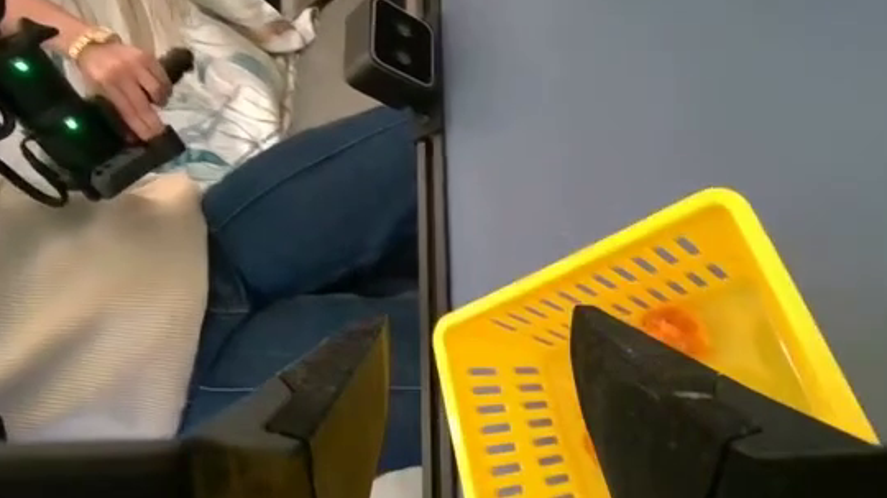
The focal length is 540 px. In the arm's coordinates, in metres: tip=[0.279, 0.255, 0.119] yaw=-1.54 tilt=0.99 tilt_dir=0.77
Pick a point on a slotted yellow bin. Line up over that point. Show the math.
Slotted yellow bin: pixel (684, 275)
Spot straight below the gripper: (703, 366)
Gap right in the image ≈ 0.006 m, after correcting for the viewing angle (in raw pixels, the point is left of the landing spot)
Gap up in the image ≈ 0.028 m
Image right, in the arm's axes = (cos(yaw), sin(yaw)) = (cos(-1.54), sin(-1.54)) = (0.031, -1.000)
Image up, in the arm's axes = (-sin(yaw), cos(yaw)) = (1.000, 0.031)
Move = gap right × image right + gap up × image up = 0.006 × (0.031, -1.000) + 0.028 × (1.000, 0.031) = (0.028, -0.005) m
Target = tip + move = (0.279, 0.255) + (0.028, -0.005) = (0.307, 0.250) m
Length of the move = √(0.028² + (-0.005)²) = 0.028 m
Lined up to begin with (within 0.02 m)? 0.028 ≥ 0.02, so no
